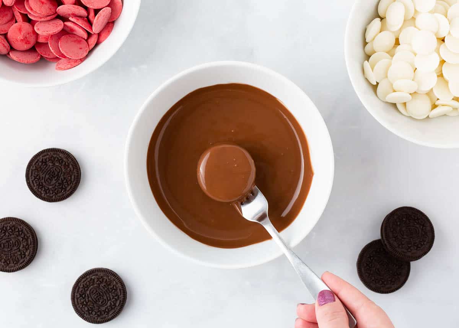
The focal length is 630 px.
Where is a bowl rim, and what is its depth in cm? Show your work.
Pixel: (155, 233)
Edges: (183, 71), (259, 263)
Apparent size = √((259 − 183)² + (263 − 71)²) = 206 px
Actual size ≈ 15.2 cm
Depth = focal length × actual size ÷ apparent size = 630 × 15.2 ÷ 206 = 46.5 cm
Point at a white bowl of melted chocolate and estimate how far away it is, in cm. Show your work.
Pixel: (207, 142)
Edges: (128, 192), (326, 131)
Apparent size = √((326 − 128)² + (192 − 131)²) = 207 px
Actual size ≈ 16.2 cm
Depth = focal length × actual size ÷ apparent size = 630 × 16.2 ÷ 207 = 49.3 cm
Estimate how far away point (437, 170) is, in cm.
52.2
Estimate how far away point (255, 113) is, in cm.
49.4
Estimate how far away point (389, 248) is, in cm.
51.3
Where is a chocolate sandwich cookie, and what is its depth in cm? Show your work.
Pixel: (98, 296)
Edges: (79, 316), (117, 274)
Apparent size = √((117 − 79)² + (316 − 274)²) = 57 px
Actual size ≈ 4.6 cm
Depth = focal length × actual size ÷ apparent size = 630 × 4.6 ÷ 57 = 50.8 cm
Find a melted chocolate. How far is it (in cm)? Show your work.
Pixel: (241, 130)
Edges: (149, 180), (306, 144)
Apparent size = √((306 − 149)² + (180 − 144)²) = 161 px
Actual size ≈ 12.7 cm
Depth = focal length × actual size ÷ apparent size = 630 × 12.7 ÷ 161 = 49.7 cm
